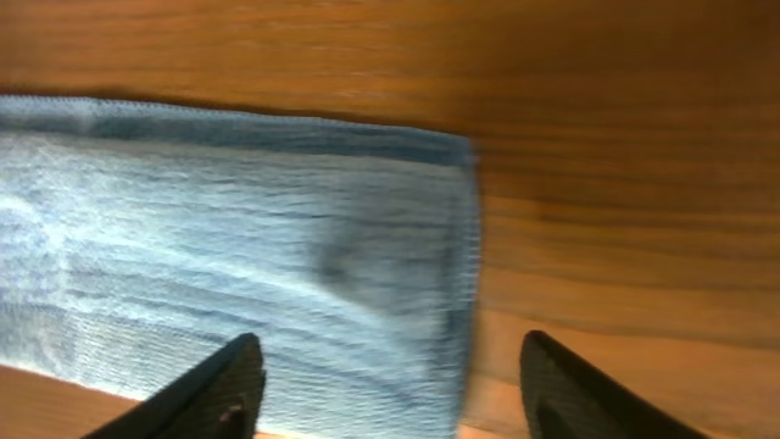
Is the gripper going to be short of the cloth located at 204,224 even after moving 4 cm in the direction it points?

yep

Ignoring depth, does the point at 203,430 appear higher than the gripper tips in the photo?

nope

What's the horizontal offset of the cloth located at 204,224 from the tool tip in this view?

left: 6.6 cm

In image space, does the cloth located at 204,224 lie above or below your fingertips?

above

